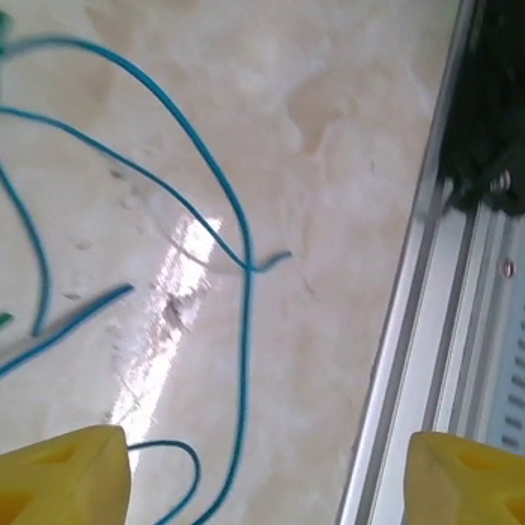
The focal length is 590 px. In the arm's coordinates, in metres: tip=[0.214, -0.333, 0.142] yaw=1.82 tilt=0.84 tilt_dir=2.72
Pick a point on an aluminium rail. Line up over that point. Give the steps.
Aluminium rail: pixel (440, 358)
Going straight down, the gripper lands at: (51, 398)
Offset right in the picture ≈ 0.191 m
Offset up in the picture ≈ 0.011 m
Picture right, in the arm's axes = (cos(yaw), sin(yaw)) = (cos(1.82), sin(1.82)) = (-0.247, 0.969)
Picture up, in the arm's axes = (-sin(yaw), cos(yaw)) = (-0.969, -0.247)
Move = offset right × picture right + offset up × picture up = 0.191 × (-0.247, 0.969) + 0.011 × (-0.969, -0.247) = (-0.058, 0.182) m
Target = tip + move = (0.214, -0.333) + (-0.058, 0.182) = (0.156, -0.151) m
Length of the move = √((-0.058)² + 0.182²) = 0.191 m
Already lined up (within 0.02 m)? 0.191 ≥ 0.02, so no
